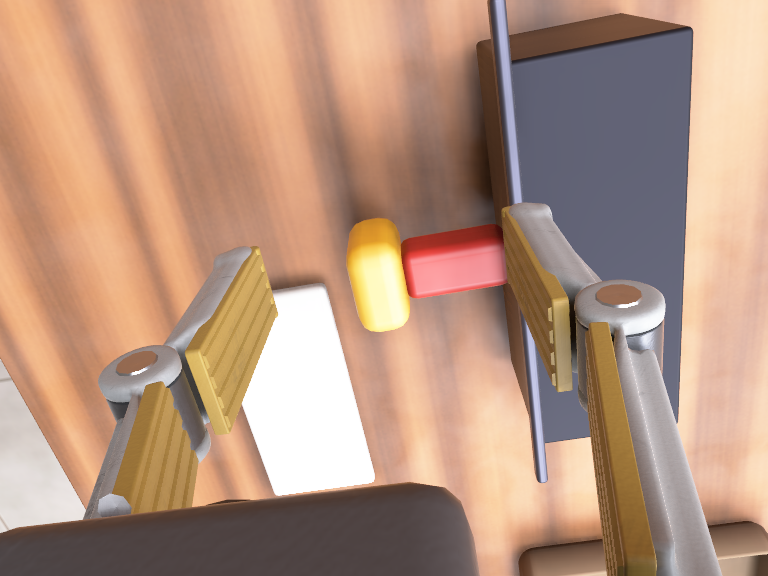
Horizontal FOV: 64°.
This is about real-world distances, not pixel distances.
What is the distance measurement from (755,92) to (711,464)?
0.211 metres

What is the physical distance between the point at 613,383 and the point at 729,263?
23.8 centimetres

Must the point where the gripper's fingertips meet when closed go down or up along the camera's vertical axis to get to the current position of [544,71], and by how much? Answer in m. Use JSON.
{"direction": "up", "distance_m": 0.069}

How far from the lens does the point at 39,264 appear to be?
0.986ft

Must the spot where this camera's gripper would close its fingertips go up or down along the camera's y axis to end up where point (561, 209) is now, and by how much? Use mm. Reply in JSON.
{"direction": "up", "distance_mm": 28}

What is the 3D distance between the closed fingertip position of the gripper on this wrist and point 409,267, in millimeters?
79

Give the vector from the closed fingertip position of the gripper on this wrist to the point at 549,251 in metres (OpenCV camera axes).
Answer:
(0.039, -0.009, -0.027)

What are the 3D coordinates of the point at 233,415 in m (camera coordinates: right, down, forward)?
(-0.036, 0.030, 0.147)

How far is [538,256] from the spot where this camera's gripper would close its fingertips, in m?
0.046

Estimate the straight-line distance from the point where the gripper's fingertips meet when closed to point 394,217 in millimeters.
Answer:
121

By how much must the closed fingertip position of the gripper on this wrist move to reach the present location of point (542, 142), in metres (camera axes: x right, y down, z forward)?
(0.053, -0.049, 0.035)

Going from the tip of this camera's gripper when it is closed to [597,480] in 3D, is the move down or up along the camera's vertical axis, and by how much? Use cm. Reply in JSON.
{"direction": "down", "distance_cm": 3.3}

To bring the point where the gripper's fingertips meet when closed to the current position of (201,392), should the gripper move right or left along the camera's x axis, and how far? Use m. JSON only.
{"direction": "left", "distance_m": 0.041}

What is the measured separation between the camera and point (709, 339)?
319mm

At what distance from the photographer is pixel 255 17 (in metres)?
0.250

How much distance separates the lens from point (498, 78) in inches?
7.71

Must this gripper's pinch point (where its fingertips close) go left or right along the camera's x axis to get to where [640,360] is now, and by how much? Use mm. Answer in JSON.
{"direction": "right", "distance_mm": 48}

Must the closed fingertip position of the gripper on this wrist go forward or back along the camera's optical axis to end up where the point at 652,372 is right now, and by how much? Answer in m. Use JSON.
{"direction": "back", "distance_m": 0.061}

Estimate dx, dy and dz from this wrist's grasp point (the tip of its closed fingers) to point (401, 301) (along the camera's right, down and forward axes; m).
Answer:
(0.007, 0.005, 0.077)

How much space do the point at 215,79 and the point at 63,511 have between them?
5.068ft
